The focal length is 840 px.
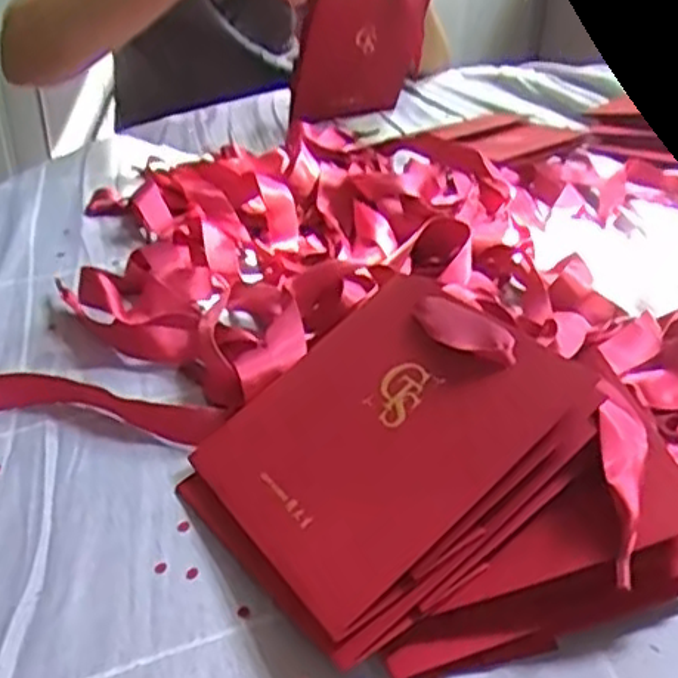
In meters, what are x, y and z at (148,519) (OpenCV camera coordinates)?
(-0.085, 0.081, 0.378)

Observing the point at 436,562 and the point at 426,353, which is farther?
the point at 426,353

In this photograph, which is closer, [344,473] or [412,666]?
[412,666]

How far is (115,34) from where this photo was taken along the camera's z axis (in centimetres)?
115.2

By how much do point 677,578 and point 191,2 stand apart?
876 millimetres

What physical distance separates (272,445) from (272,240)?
27.6cm

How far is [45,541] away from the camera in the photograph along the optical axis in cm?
37.0

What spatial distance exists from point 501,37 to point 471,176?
1496 millimetres

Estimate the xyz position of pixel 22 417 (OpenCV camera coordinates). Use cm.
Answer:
(-16.4, 4.1, 44.6)

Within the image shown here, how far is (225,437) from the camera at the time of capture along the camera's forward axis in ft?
1.32

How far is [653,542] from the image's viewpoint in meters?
0.31

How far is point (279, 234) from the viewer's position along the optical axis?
0.62m

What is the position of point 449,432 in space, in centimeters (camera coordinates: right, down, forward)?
(4.4, 3.7, 33.6)

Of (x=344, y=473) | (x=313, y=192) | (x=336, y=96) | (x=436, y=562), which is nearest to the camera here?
(x=436, y=562)

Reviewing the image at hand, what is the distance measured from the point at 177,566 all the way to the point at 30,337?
0.708ft

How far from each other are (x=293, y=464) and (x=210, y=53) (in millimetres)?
808

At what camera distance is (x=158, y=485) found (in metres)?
0.40

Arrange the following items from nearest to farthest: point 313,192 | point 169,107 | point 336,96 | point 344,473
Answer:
point 344,473 → point 313,192 → point 336,96 → point 169,107

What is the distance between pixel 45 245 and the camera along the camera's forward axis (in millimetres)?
627

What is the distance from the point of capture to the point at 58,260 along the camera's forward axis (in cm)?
60.9

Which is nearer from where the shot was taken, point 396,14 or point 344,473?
point 344,473

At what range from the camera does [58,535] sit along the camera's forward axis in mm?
372

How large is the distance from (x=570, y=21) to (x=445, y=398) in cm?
193.5
